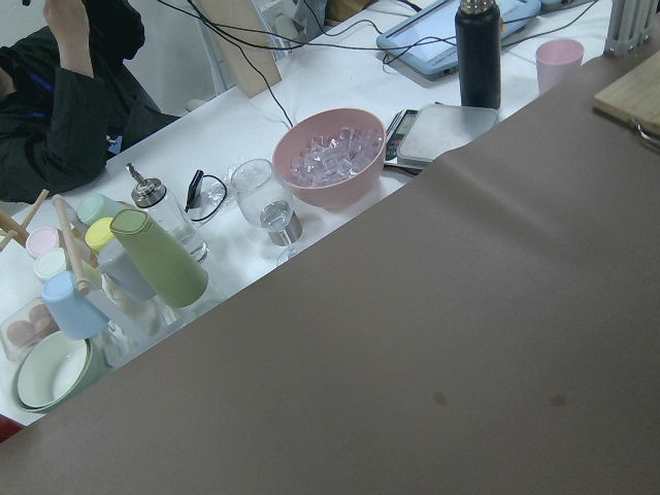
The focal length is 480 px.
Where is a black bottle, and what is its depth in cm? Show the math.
Location: (477, 15)
Endpoints: (458, 54), (500, 54)
Apparent size = 500 − 458 = 42 px
Physical size ≈ 6.6 cm
Depth = focal length × physical size ÷ apparent size = 480 × 6.6 ÷ 42 = 75.4 cm
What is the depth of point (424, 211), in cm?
64.4
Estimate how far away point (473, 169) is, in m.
0.661
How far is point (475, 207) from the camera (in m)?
0.623
